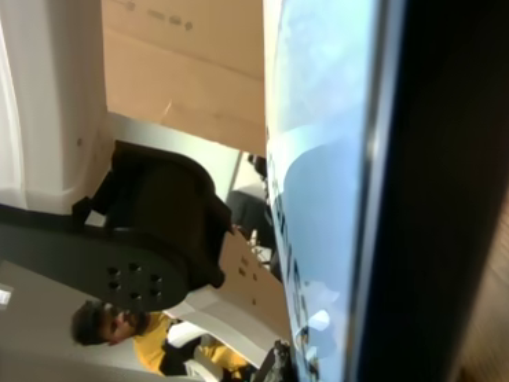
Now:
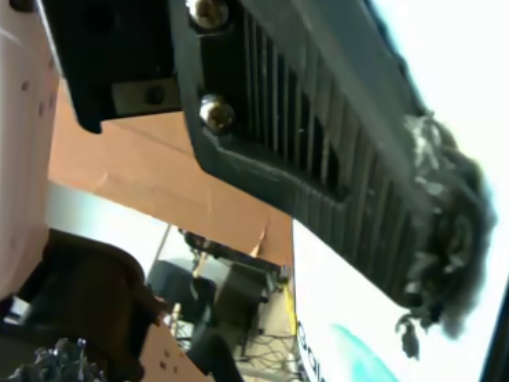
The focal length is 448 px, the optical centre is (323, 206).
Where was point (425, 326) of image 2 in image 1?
moved
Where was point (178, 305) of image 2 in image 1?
[254, 232]
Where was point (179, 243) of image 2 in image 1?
[250, 173]
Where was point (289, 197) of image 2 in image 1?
moved
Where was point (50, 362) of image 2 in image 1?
on the gripper
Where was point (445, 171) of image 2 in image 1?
moved
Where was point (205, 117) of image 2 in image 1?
moved
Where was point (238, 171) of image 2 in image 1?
moved
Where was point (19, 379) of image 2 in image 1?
on the gripper
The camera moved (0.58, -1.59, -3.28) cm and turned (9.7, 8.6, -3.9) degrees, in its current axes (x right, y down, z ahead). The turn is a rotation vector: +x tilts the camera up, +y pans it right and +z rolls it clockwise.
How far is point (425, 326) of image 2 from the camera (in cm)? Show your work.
Match in image 1: it moved, so can't triangulate
Depth ≈ 5.8 cm
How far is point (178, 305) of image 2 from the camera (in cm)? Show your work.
Match in image 1: (254, 232)
Lens distortion: small
With the camera's turn undone = (254, 232) rotated by (-9.7, -8.6, 3.9) degrees = (176, 305)
Disparity in x = 176 - 178 = -2 px, too small to triangulate
Depth ≈ 341.0 cm
